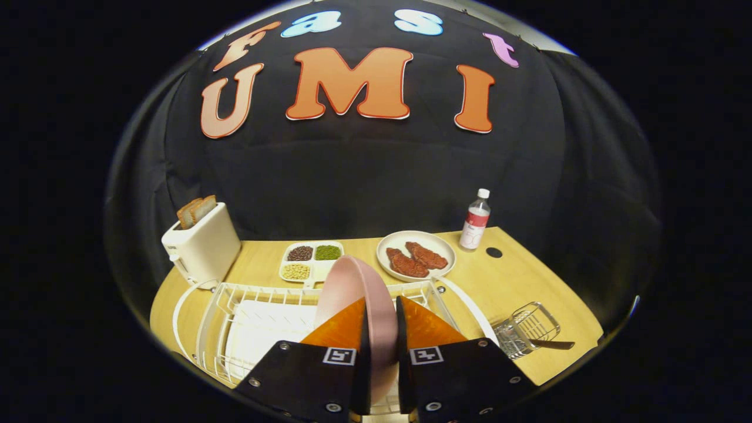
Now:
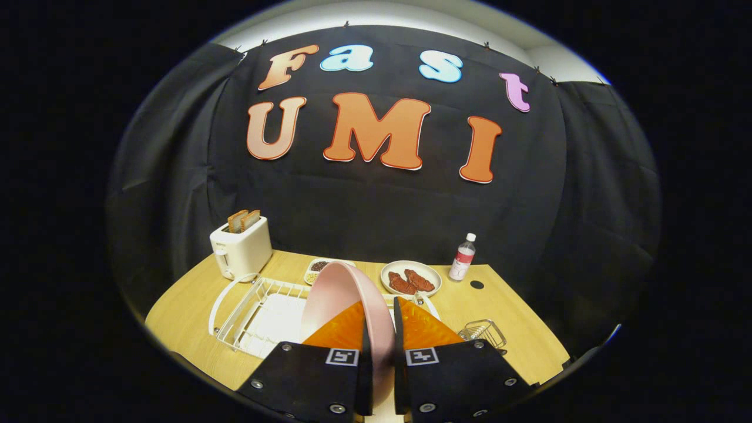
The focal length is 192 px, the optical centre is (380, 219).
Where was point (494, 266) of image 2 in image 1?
[504, 228]
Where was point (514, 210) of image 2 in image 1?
[518, 165]
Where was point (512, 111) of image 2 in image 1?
[502, 65]
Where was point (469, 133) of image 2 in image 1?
[460, 81]
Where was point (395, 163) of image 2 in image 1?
[377, 113]
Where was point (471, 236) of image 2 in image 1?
[484, 192]
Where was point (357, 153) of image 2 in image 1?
[327, 107]
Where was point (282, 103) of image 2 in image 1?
[237, 75]
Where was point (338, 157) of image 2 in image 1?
[304, 114]
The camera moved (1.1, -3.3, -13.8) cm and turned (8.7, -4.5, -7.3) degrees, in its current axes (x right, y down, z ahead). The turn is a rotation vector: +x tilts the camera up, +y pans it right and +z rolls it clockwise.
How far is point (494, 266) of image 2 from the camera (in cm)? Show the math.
Match in image 1: (504, 228)
Lens distortion: too large to triangulate
Depth ≈ 75.2 cm
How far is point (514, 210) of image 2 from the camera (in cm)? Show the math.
Match in image 1: (518, 165)
Lens distortion: too large to triangulate
Depth ≈ 67.1 cm
